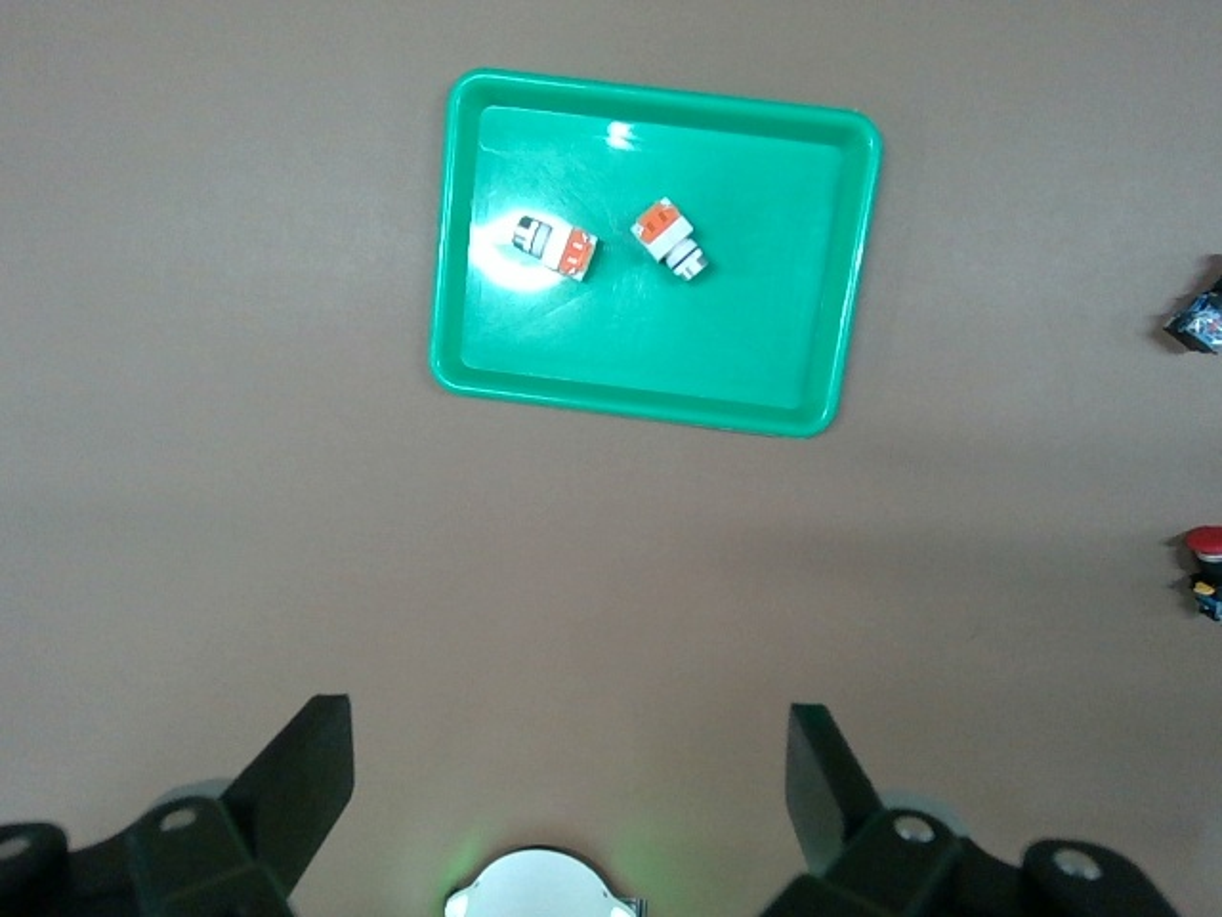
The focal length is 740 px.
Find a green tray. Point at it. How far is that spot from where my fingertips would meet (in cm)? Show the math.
Where the fingertips would meet: pixel (570, 746), depth ≈ 16.4 cm
Green tray: pixel (480, 365), depth ≈ 63.5 cm
Forward = object depth - fingertip depth = 63.5 - 16.4 = 47.1 cm
Right of the fingertips ≈ -10.7 cm
Down from the fingertips ≈ -14.9 cm
Straight-line distance = √(forward² + right² + down²) = √(47.1² + (-10.7)² + (-14.9)²) = 50.5 cm
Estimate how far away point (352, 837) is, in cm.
73.1
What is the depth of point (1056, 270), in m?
0.60
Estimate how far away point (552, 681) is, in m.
0.69
